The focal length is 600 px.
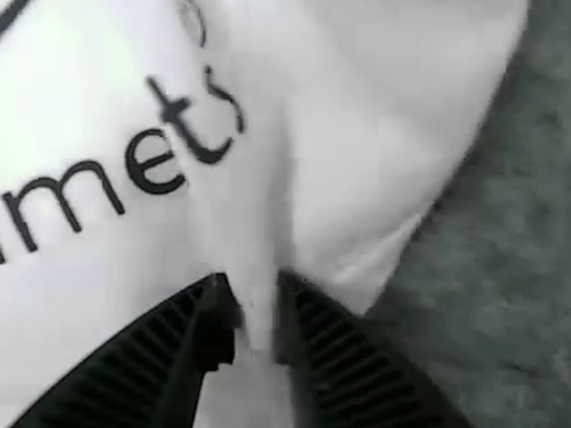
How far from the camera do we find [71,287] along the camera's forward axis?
0.125 meters

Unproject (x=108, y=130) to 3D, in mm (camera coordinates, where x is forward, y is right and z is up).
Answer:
(122, -37, 17)

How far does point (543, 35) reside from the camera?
143 millimetres

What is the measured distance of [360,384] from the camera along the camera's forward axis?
0.096 meters

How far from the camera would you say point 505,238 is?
146mm

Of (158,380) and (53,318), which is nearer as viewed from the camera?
(158,380)

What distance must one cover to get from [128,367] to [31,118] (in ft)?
0.184

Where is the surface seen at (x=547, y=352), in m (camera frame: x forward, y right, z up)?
(0.150, 0.063, -0.033)

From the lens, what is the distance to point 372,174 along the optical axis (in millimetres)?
127

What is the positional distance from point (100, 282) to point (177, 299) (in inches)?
0.77

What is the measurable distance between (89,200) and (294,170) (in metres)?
0.043

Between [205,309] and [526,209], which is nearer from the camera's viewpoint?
[205,309]

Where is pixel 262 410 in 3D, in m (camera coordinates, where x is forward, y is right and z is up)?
(0.134, -0.005, -0.043)

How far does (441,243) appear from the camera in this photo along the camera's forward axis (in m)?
0.144

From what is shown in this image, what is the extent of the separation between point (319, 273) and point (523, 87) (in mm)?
65

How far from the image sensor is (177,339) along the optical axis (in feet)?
0.353

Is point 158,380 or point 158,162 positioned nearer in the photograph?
point 158,380

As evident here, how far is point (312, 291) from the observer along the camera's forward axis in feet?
0.393

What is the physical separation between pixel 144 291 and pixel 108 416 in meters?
0.041

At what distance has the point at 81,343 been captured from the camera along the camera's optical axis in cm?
12.6
